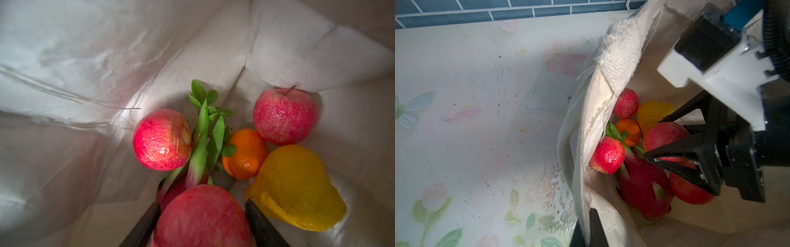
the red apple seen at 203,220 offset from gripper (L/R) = right: 0.002 meters
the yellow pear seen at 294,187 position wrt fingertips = right: 0.074 meters, up: 0.001 meters, forward: 0.015 meters
